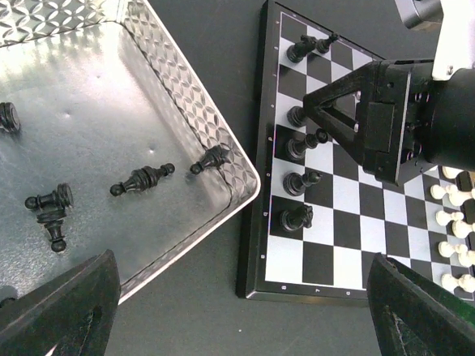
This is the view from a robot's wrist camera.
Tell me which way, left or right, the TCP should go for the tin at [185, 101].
Left
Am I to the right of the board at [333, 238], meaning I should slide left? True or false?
False
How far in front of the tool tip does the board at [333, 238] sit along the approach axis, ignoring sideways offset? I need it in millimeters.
145 millimeters
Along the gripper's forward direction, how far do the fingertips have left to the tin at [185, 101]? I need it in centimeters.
16.3 centimeters
